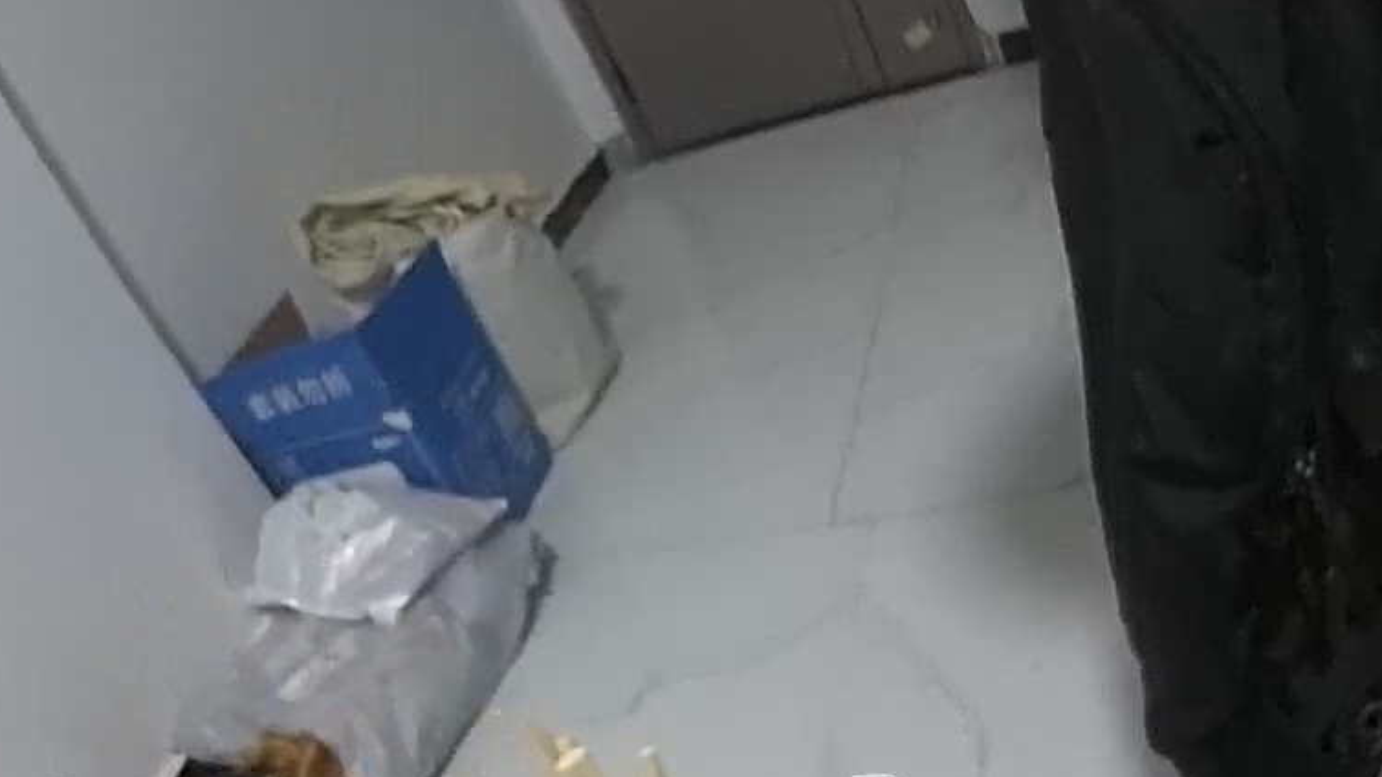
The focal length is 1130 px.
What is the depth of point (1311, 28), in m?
0.26
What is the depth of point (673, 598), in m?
1.30
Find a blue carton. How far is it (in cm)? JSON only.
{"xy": [413, 385], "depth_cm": 140.3}
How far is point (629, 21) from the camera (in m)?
2.42
